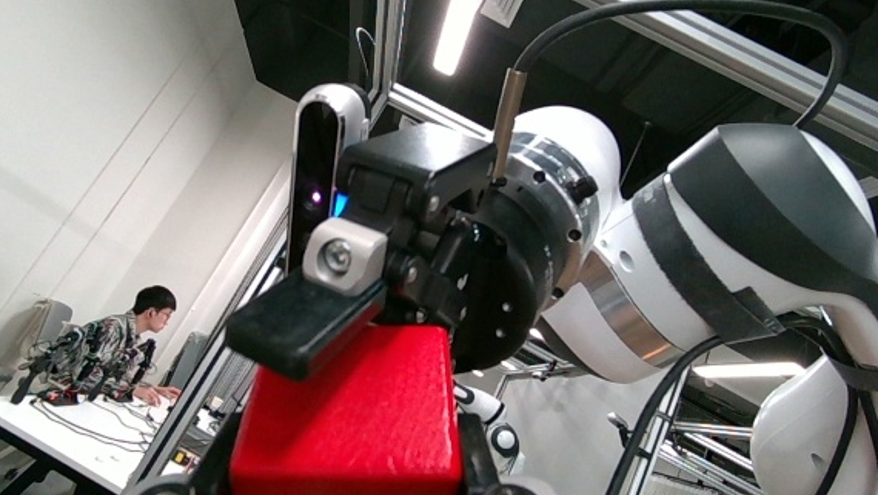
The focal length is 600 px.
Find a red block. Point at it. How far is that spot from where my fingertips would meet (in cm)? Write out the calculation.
Where the fingertips would meet: at (352, 443), depth ~ 16.4 cm
Red block: at (345, 461), depth ~ 11.6 cm
Ahead = object depth - fingertip depth = 11.6 - 16.4 = -4.8 cm
Right of the fingertips ~ 0.2 cm
Down from the fingertips ~ -1.5 cm
Straight-line distance = sqrt(ahead**2 + right**2 + down**2) = sqrt((-4.8)**2 + 0.2**2 + (-1.5)**2) = 5.0 cm
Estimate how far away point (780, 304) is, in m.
0.280
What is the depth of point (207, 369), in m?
1.181
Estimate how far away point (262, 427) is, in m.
0.124
